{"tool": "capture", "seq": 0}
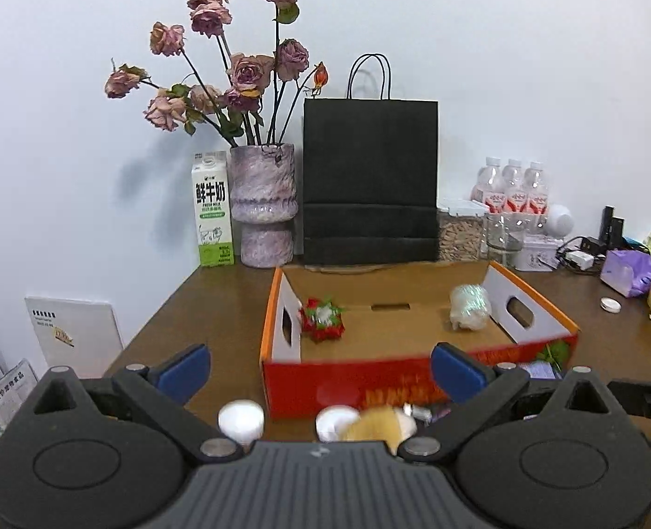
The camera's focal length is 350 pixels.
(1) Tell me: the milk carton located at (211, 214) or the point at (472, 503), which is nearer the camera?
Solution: point at (472, 503)
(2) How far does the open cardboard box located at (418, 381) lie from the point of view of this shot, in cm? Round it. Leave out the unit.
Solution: 29
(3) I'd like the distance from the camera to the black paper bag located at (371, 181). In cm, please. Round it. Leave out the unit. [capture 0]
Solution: 64
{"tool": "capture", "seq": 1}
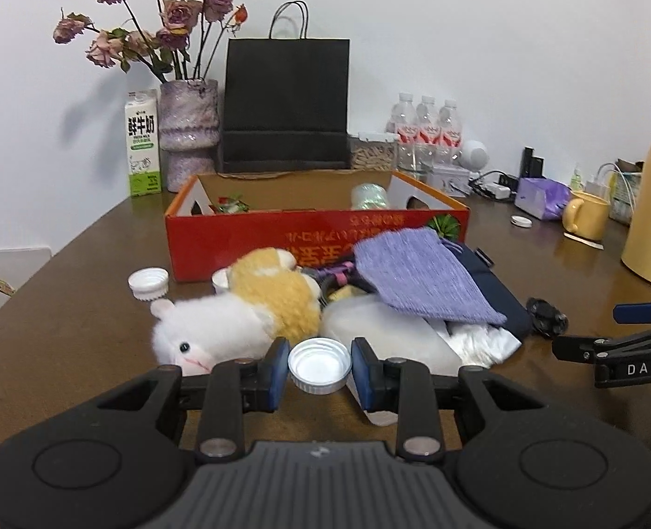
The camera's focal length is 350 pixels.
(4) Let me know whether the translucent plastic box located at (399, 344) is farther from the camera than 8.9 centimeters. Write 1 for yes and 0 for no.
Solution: 1
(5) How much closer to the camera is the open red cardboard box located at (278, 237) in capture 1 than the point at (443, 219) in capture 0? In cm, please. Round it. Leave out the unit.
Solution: 32
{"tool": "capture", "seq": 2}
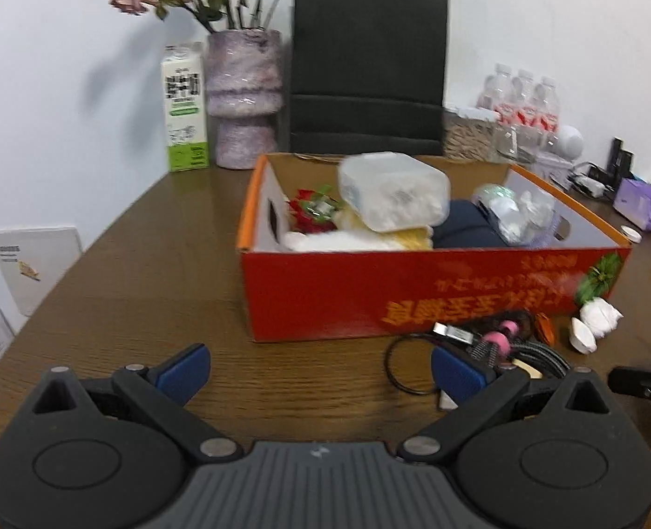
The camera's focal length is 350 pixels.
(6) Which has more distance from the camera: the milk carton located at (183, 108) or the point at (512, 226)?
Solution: milk carton located at (183, 108)
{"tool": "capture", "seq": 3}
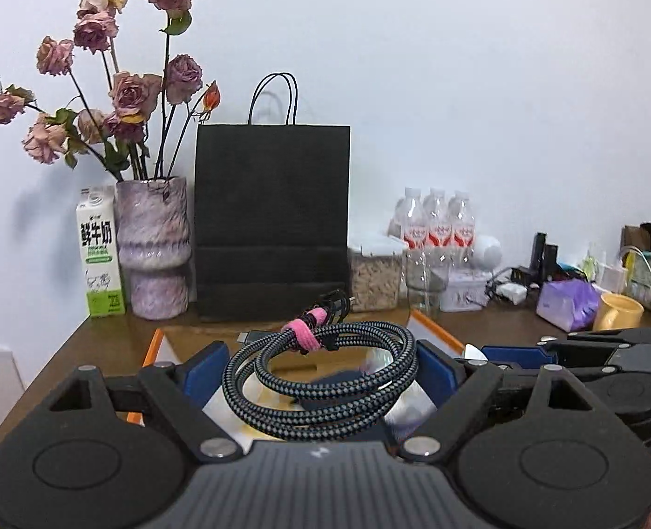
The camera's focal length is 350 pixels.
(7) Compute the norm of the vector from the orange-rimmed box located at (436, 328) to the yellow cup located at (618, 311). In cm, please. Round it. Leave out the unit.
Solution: 37
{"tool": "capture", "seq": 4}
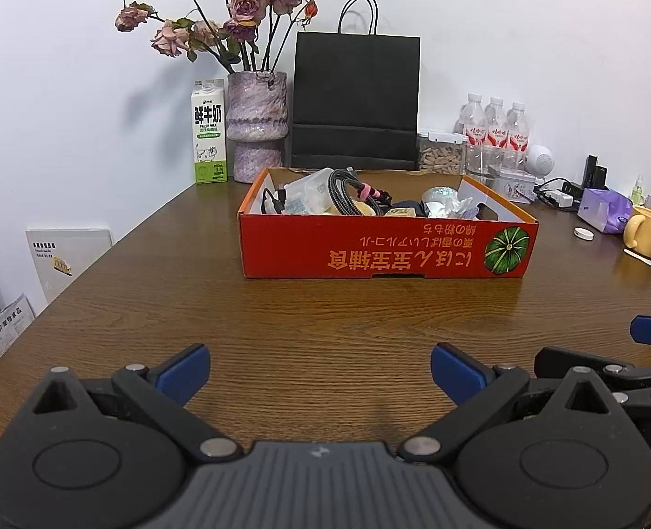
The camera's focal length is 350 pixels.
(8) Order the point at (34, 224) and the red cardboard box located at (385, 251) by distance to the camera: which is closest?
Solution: red cardboard box located at (385, 251)
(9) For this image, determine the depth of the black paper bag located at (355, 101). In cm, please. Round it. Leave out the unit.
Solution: 65
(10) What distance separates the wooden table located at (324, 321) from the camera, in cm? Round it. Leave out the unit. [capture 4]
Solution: 30
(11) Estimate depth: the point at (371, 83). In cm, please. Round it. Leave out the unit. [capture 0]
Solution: 67
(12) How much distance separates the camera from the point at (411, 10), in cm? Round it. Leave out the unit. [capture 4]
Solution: 64
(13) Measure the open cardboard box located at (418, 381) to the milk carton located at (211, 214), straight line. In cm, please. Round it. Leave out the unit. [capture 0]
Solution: 54
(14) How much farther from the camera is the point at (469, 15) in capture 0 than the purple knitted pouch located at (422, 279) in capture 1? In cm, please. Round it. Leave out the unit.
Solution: 30
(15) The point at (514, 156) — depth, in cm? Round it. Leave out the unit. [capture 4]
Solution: 73
